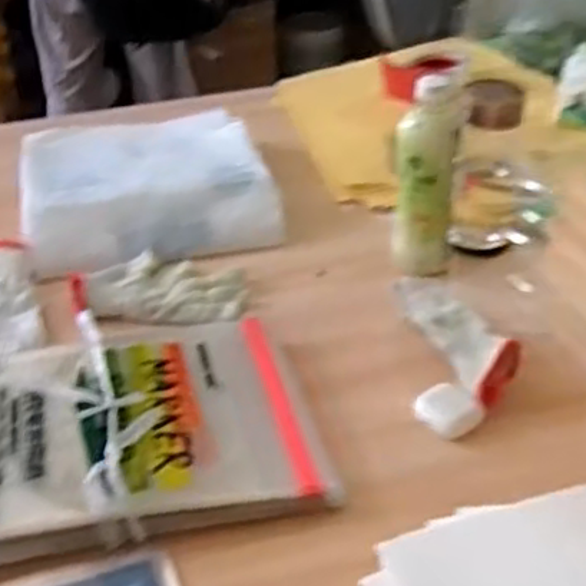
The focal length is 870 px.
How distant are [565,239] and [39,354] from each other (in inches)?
19.36

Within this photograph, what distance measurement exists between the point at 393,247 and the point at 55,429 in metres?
0.43

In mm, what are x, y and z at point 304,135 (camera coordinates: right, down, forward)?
(16, -228, 1265)

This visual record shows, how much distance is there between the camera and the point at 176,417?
771 mm

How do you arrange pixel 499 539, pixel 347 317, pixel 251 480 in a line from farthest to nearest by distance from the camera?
pixel 347 317 → pixel 251 480 → pixel 499 539

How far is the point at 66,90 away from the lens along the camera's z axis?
91.67 inches

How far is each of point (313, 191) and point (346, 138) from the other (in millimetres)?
151

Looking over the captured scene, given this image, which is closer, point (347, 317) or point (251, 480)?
point (251, 480)

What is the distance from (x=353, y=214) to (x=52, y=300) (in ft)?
1.27

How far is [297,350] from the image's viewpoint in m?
0.85

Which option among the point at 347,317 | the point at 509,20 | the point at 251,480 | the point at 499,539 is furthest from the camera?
the point at 509,20

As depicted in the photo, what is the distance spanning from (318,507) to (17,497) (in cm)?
23.7

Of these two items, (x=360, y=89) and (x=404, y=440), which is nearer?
(x=404, y=440)

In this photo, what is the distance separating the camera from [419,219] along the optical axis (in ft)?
3.12

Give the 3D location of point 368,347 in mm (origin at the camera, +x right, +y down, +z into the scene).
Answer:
(69, 49, 868)

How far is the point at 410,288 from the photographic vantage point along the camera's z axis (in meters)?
0.95

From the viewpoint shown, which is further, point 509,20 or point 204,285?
point 509,20

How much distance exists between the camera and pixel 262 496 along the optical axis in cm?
70.9

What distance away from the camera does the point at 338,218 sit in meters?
1.08

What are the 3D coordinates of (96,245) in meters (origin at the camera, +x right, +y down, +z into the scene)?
(-0.222, -0.053, 0.974)

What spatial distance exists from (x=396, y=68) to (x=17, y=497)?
856 mm

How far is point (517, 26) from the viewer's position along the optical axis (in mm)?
1334

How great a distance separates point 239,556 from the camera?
2.242ft
